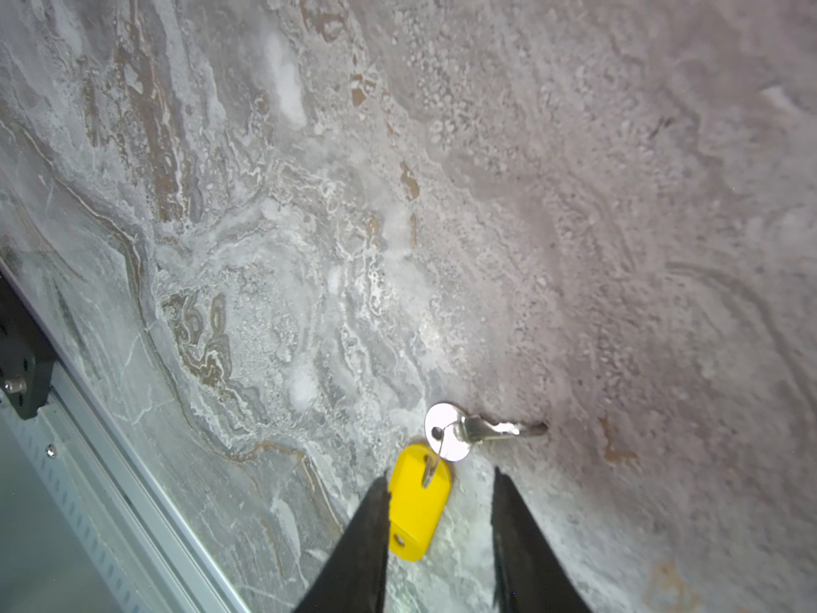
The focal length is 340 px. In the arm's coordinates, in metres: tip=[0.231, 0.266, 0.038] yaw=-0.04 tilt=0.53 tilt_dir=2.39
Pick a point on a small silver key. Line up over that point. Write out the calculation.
Small silver key: pixel (455, 430)
Spot straight below the gripper: (465, 446)
Offset right in the image ≈ -0.003 m
Offset up in the image ≈ 0.005 m
Image right, in the arm's axes = (cos(yaw), sin(yaw)) = (cos(-0.04), sin(-0.04)) = (0.999, -0.040)
Image up, in the arm's axes = (-sin(yaw), cos(yaw)) = (0.040, 0.999)
Move = offset right × image right + offset up × image up = -0.003 × (0.999, -0.040) + 0.005 × (0.040, 0.999) = (-0.003, 0.005) m
New position = tip + move = (0.231, 0.266) + (-0.003, 0.005) = (0.228, 0.271) m
Distance to move = √((-0.003)² + 0.005²) = 0.006 m
Lined up before the move (within 0.02 m)? 0.006 < 0.02, so yes
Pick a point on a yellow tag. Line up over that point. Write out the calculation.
Yellow tag: pixel (421, 473)
Spot straight below the gripper: (465, 446)
Offset right in the image ≈ -0.016 m
Offset up in the image ≈ -0.012 m
Image right, in the arm's axes = (cos(yaw), sin(yaw)) = (cos(-0.04), sin(-0.04)) = (0.999, -0.040)
Image up, in the arm's axes = (-sin(yaw), cos(yaw)) = (0.040, 0.999)
Move = offset right × image right + offset up × image up = -0.016 × (0.999, -0.040) + (-0.012) × (0.040, 0.999) = (-0.016, -0.011) m
New position = tip + move = (0.231, 0.266) + (-0.016, -0.011) = (0.215, 0.255) m
Distance to move = √((-0.016)² + (-0.011)²) = 0.019 m
Lined up before the move (within 0.02 m)? 0.019 < 0.02, so yes
